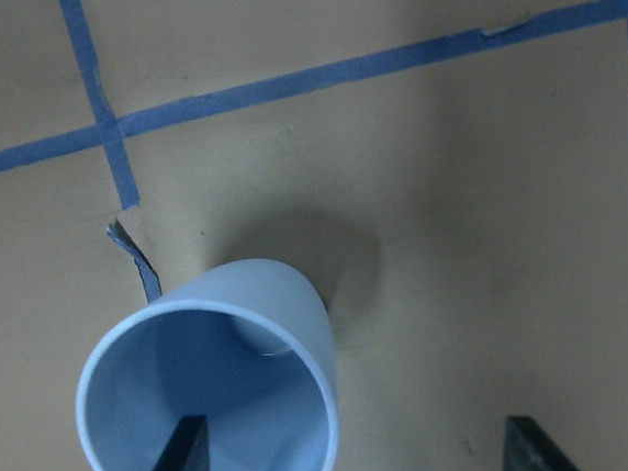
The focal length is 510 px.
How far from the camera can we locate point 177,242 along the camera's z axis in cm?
24.7

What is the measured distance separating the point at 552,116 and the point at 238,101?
0.457ft

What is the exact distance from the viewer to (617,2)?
21.2 cm

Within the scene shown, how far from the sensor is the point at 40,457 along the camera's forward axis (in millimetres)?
279

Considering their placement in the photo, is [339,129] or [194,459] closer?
[194,459]

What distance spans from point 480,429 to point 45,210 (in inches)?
9.57

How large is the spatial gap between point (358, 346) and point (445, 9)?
15.9 centimetres

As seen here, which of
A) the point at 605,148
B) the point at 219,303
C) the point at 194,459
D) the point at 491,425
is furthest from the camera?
the point at 491,425

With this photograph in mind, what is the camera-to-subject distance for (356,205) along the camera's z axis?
9.35 inches

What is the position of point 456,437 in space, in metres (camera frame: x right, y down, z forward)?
(0.073, 0.104, 0.259)

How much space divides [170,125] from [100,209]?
0.178 ft

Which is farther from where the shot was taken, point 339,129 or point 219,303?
point 339,129

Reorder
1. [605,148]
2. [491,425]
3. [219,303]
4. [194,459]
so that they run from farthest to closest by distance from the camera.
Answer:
[491,425] → [605,148] → [219,303] → [194,459]

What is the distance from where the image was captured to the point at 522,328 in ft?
0.800

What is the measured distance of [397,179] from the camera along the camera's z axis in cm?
23.3

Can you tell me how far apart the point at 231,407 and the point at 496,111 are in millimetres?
175

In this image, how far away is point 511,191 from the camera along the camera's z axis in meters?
0.231

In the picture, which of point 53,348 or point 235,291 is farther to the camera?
point 53,348

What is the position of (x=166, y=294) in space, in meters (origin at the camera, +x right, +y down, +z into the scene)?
(-0.051, 0.021, 0.177)

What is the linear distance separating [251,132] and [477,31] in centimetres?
10.7

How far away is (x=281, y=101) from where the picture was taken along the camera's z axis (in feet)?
0.755

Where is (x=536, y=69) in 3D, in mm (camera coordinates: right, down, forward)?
(96, -71, 220)

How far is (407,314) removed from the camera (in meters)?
0.247
